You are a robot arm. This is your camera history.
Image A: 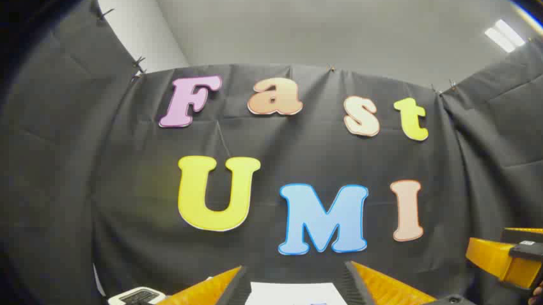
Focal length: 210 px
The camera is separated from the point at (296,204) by 30.2 in.
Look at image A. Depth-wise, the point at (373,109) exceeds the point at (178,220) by 9.9 in.
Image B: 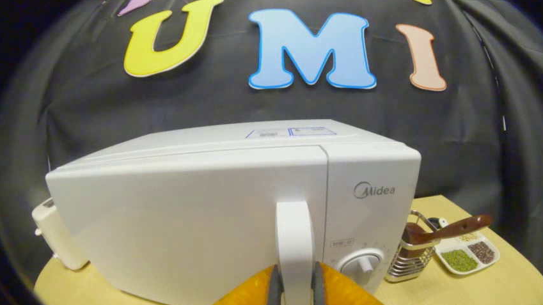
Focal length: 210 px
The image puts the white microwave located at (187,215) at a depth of 5.3 in.
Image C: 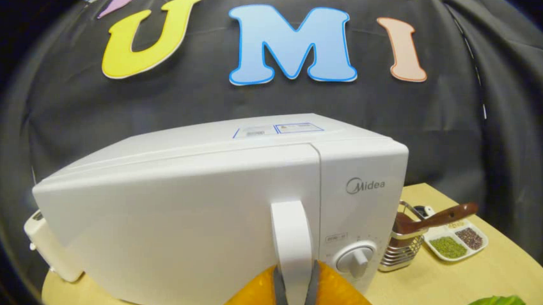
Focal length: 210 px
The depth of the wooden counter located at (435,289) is 7.2 in.
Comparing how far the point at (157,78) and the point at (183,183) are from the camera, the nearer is the point at (183,183).
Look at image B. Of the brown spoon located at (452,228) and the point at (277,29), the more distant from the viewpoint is the point at (277,29).
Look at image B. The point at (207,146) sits 6.5 in from the camera.
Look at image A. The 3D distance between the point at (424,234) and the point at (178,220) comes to 43.3 in.
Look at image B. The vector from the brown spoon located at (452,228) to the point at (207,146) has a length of 11.1 in.
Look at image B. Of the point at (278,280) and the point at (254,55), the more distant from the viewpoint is the point at (254,55).
